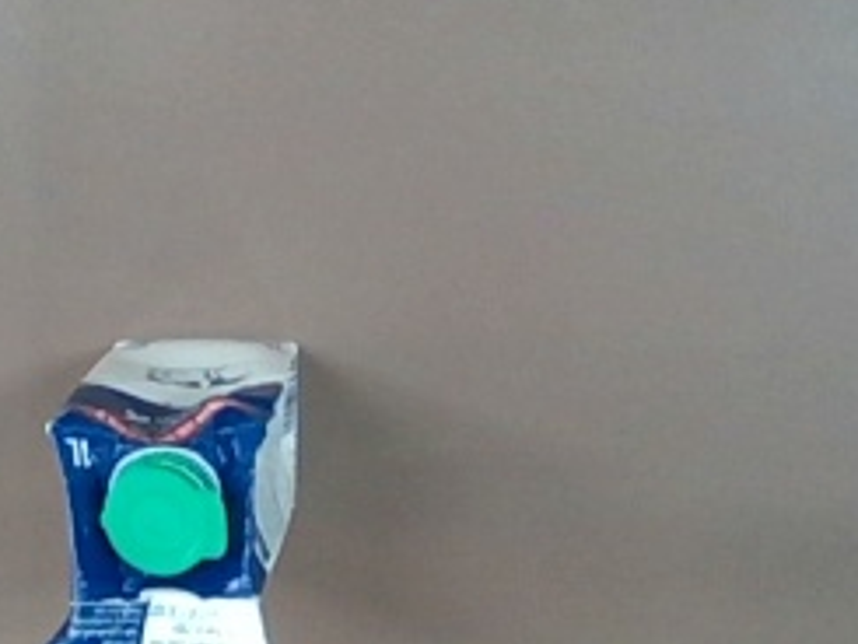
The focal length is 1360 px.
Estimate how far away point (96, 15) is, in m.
0.538
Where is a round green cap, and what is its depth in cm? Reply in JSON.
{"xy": [166, 498], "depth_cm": 36.3}
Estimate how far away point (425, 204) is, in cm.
54.3
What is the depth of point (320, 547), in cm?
56.5
